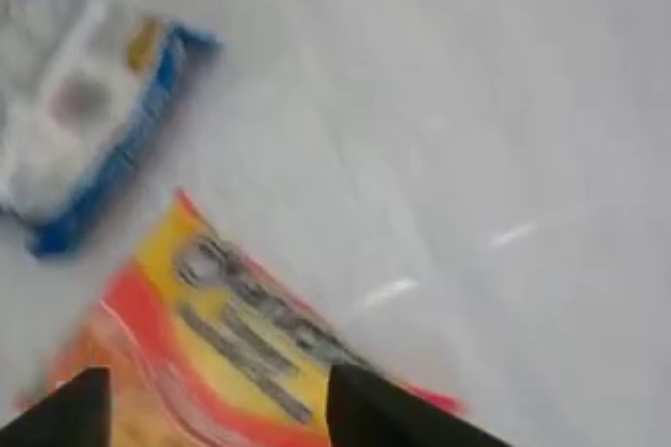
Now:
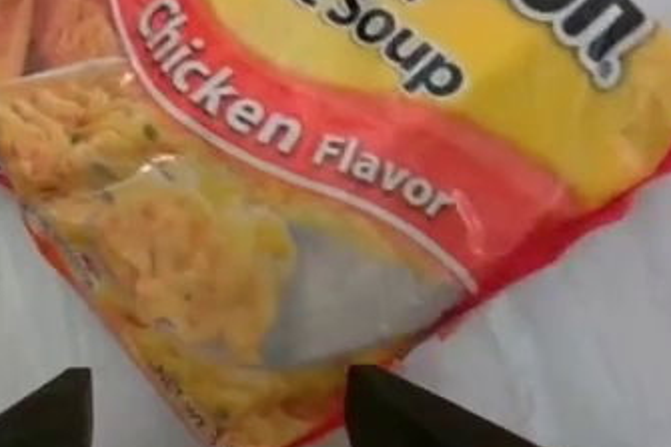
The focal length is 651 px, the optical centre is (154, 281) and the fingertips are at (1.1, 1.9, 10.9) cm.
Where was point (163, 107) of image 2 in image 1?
[176, 427]
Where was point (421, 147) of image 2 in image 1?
out of view
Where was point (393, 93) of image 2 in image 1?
[283, 422]
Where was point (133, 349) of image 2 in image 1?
out of view
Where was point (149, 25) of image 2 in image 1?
[164, 379]
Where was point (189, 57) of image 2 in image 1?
[186, 399]
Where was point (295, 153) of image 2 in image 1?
out of view
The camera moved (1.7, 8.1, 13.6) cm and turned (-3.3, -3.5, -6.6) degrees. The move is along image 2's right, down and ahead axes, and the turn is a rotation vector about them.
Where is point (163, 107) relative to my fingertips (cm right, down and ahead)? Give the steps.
In image 1: (176, 427)
Lens distortion: small
With the camera's turn undone = (176, 427) rotated by (3.3, 3.5, 6.6) degrees = (201, 392)
Disparity in y = 392 − 107 = 285 px
Pixels from centre = 392 − 281 = 111 px
Depth = (focal length × move down − pixels from centre × move ahead) ÷ disparity = (651 × 8.1 − 111 × 13.6) ÷ 285 = (5273.1 − 1509.6) ÷ 285 = 3763.5 ÷ 285 = 13.2 cm
Right of the camera = (x − centre x) × depth ÷ focal length = (163 − 154) × 13.2 ÷ 651 = 0.2 cm
Down from the camera = (y − centre y) × depth ÷ focal length = (107 − 281) × 13.2 ÷ 651 = -3.5 cm
Offset = (right, down, depth) − fingertips = (0.2, -3.5, 13.2) − (1.1, 1.9, 10.9) = (-0.9, -5.4, 2.3) cm
Between the fingers? no
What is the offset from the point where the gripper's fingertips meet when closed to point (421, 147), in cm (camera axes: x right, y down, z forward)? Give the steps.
In image 1: out of view, so can't triangulate
Depth by eye ≈ 11.3 cm
Right of the camera = (x − centre x) × depth ÷ focal length = (421 − 154) × 11.3 ÷ 651 = 4.6 cm
Down from the camera = (y − centre y) × depth ÷ focal length = (147 − 281) × 11.3 ÷ 651 = -2.3 cm
Offset = (right, down, depth) − fingertips = (4.6, -2.3, 11.3) − (1.1, 1.9, 10.9) = (3.5, -4.2, 0.4) cm
Between the fingers? no
